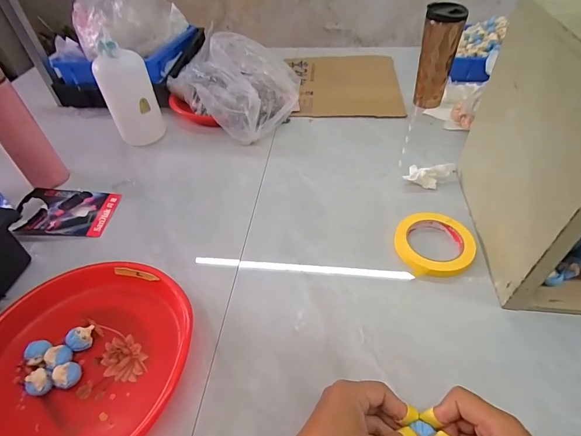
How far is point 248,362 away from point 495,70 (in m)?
0.520

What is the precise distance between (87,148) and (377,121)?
620mm

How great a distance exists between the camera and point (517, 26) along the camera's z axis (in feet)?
1.435

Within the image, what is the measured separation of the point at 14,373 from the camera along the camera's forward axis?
403 mm

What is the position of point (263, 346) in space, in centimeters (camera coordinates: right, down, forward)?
(-3.3, 15.8, 42.6)

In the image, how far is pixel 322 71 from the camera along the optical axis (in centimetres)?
92.5

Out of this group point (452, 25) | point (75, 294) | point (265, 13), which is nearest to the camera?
point (75, 294)

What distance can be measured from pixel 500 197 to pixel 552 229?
12.9 cm

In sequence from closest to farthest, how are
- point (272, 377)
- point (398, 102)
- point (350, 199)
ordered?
point (272, 377) < point (350, 199) < point (398, 102)

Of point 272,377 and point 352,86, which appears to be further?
point 352,86

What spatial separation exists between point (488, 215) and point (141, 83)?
642 mm

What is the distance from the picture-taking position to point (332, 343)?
1.377ft

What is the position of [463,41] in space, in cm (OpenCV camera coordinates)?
(42.8, -43.5, 85.7)

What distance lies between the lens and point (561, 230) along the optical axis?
13.33 inches

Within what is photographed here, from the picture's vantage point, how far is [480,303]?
0.445 m

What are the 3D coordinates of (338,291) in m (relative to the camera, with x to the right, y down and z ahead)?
(0.065, 0.100, 0.467)

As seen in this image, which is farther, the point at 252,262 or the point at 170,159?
the point at 170,159

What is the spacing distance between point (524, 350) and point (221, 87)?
0.683 meters

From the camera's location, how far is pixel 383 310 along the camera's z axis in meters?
0.451

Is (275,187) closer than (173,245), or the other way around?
(173,245)

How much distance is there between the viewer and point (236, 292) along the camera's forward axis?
48.0cm

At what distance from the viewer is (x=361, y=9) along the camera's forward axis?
6.208 ft

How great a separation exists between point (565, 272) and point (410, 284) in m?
0.190
